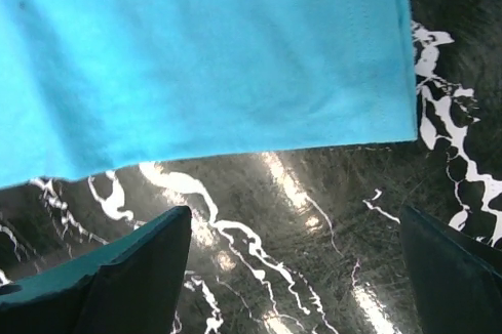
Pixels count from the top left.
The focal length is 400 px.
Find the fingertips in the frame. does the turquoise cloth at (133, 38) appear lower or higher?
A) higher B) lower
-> A
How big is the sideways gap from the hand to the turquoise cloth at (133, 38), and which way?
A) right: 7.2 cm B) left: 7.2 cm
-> B
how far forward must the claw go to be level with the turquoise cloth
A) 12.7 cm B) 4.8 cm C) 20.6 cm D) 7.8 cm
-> D
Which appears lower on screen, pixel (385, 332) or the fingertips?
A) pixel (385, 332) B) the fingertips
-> A
